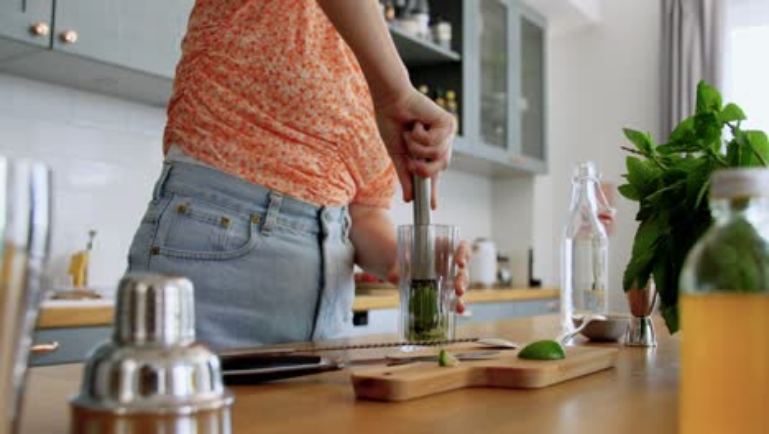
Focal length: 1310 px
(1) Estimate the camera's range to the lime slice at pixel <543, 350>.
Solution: 140 cm
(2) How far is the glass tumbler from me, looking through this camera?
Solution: 158 cm
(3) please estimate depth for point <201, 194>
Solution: 177 cm
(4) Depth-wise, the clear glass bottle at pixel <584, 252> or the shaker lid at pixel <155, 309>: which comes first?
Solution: the shaker lid
